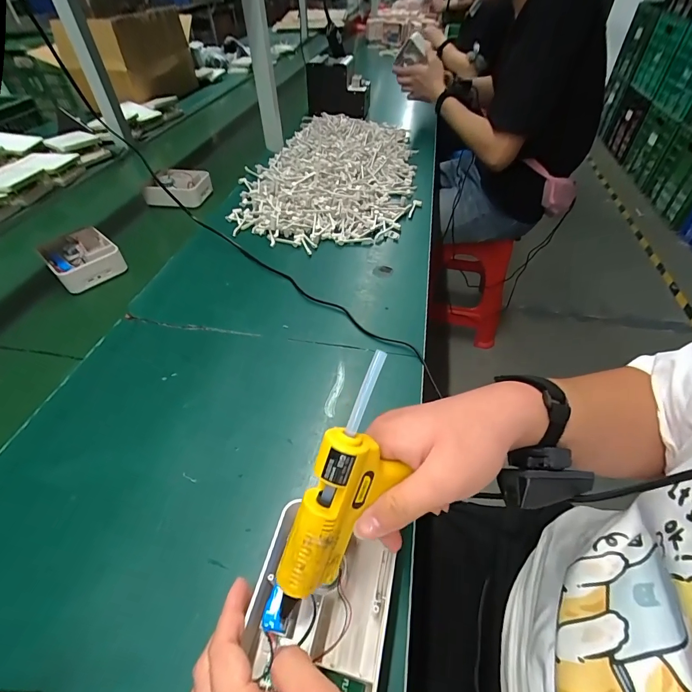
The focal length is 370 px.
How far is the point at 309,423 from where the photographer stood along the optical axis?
42.0cm

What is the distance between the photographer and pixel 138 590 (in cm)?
31.0

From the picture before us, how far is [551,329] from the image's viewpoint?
158.2 cm

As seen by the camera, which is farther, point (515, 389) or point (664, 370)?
point (664, 370)

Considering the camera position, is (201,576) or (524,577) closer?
(201,576)

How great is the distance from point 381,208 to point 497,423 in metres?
0.583

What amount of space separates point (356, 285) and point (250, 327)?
180mm

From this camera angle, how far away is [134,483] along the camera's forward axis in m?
0.371

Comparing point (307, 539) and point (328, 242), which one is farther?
point (328, 242)

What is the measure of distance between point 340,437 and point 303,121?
3.972 ft

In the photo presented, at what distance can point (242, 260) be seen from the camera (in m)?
0.631

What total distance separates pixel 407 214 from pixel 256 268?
0.336 m

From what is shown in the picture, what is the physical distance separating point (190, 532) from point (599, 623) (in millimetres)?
354

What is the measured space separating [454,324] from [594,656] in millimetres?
1232

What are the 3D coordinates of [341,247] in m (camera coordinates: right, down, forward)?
(-0.009, -0.180, 0.673)

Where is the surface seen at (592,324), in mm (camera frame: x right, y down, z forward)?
(1062, -90, 1584)

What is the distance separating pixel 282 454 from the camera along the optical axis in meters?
0.393

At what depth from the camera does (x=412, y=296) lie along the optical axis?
579 mm

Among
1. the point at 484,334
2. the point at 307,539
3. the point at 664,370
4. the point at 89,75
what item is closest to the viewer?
the point at 307,539

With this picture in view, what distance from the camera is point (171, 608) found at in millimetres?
301

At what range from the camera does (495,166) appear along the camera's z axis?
3.345 ft

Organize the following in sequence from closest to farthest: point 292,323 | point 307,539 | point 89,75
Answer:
point 307,539 → point 292,323 → point 89,75

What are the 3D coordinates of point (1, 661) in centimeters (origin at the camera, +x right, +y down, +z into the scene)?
(-26.7, 24.5, 28.6)
